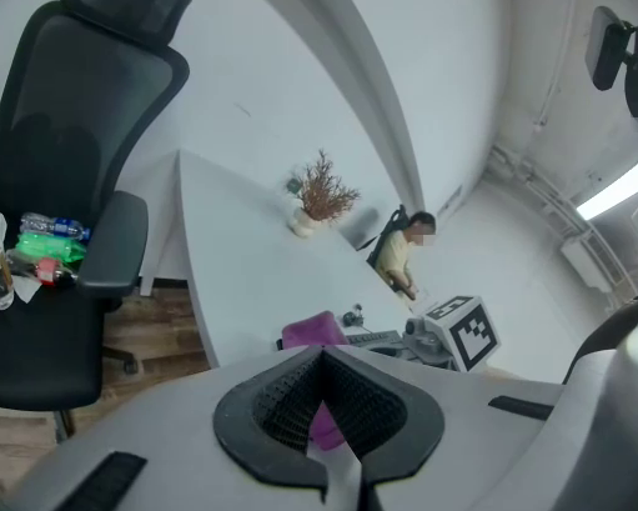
Range to the surface at (x=277, y=304) (mm)?
Answer: Around 316 mm.
Could you estimate how far the surface at (x=207, y=339) is from the camera (mm)?
Answer: 192 mm.
How far into the scene is the surface at (x=468, y=272), counting from the camera (mm)?
Answer: The surface at (x=468, y=272) sits about 2557 mm away.
